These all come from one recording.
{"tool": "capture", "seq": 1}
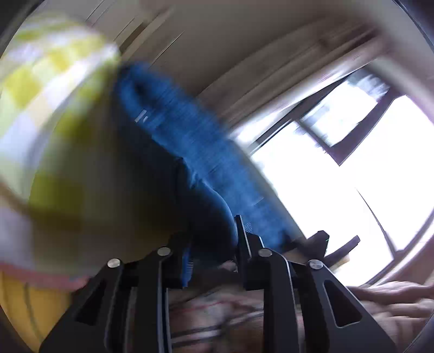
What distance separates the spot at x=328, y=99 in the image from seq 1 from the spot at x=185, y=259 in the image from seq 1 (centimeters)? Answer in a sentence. My estimate is 184.8 cm.
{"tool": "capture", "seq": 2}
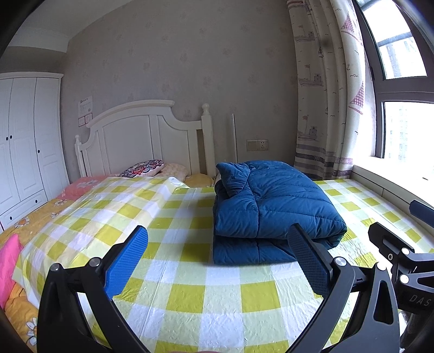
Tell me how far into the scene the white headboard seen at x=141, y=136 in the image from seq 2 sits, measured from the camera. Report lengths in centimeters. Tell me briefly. 132.4 cm, roughly.
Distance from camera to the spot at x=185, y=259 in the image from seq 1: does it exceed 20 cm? No.
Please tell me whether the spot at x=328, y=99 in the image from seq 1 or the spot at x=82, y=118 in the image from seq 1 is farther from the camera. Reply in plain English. Looks like the spot at x=328, y=99 in the image from seq 1.
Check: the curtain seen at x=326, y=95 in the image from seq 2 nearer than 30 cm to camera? No.
